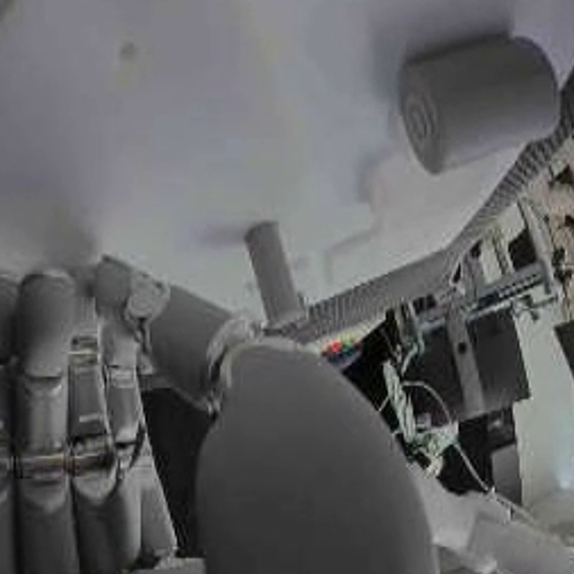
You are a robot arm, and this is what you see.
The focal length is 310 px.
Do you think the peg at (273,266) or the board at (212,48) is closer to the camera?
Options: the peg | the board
the board
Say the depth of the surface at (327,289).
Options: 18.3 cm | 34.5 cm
34.5 cm
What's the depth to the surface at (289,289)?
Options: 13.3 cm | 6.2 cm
13.3 cm
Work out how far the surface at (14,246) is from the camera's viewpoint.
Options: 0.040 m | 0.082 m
0.082 m
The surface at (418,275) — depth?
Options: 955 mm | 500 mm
500 mm
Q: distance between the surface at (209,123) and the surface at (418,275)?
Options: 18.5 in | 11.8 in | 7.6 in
18.5 in
